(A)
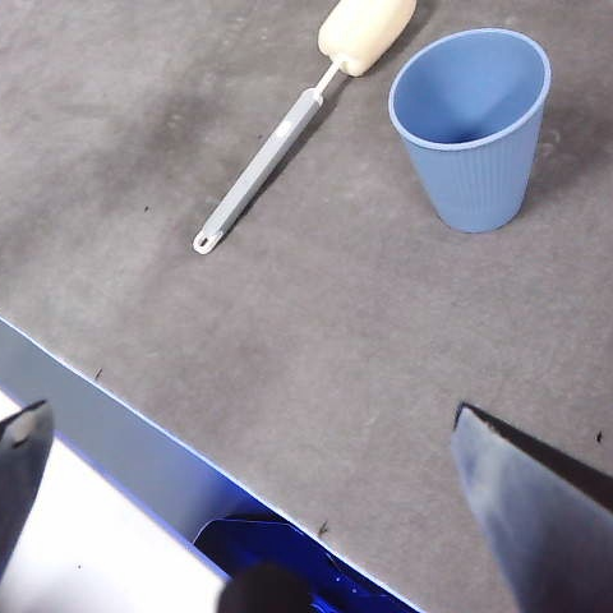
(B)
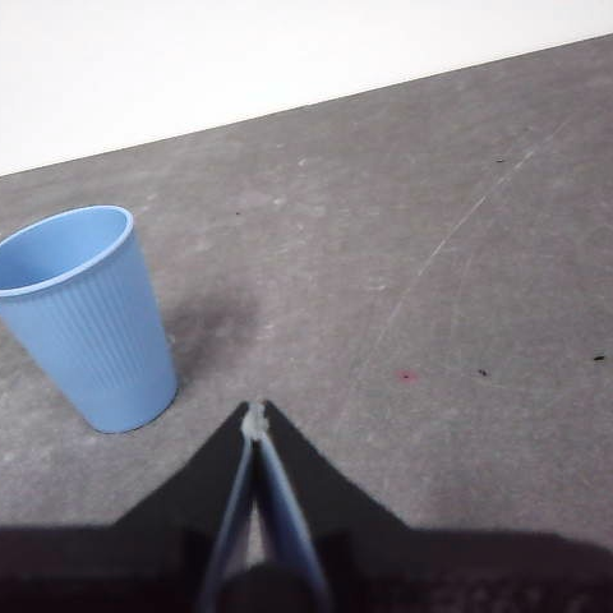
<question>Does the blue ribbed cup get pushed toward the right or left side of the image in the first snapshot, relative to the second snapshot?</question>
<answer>right</answer>
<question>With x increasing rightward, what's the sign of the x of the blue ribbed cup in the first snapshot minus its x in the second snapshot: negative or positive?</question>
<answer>positive</answer>
